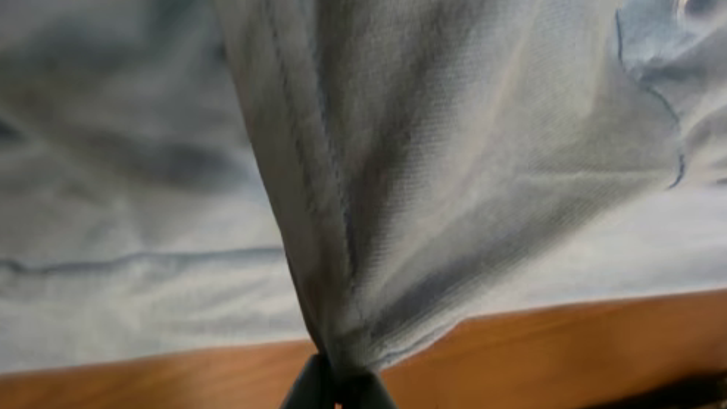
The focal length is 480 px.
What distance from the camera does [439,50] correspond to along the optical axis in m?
0.123

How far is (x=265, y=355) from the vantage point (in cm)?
23.7

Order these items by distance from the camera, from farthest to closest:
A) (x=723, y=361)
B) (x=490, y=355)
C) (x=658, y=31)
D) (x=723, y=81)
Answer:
(x=723, y=361), (x=490, y=355), (x=723, y=81), (x=658, y=31)

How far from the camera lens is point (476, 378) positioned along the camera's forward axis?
345 mm

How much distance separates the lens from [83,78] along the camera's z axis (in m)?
0.120

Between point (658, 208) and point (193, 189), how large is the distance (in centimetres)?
23.6

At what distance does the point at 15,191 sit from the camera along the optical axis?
135 millimetres

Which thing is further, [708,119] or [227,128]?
[708,119]

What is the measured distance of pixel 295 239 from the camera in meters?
0.103

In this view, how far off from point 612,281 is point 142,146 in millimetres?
284

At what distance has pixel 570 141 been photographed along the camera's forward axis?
19.0cm

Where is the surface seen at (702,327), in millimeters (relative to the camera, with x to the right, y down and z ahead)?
(295, 107, 425)

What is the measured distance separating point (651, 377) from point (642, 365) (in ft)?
0.171

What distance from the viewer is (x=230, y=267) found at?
0.606ft

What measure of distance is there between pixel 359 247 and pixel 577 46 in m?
0.112

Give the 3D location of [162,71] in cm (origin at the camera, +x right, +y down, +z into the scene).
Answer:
(-5.4, -3.6, 12.6)

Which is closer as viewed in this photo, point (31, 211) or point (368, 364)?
point (368, 364)

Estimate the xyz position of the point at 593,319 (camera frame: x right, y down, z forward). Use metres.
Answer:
(0.159, 0.080, 0.337)

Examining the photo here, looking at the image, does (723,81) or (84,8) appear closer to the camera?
(84,8)

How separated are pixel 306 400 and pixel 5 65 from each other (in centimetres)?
10.9

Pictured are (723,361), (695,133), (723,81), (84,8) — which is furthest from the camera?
(723,361)

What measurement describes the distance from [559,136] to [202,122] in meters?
0.131

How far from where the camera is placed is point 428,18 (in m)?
0.121
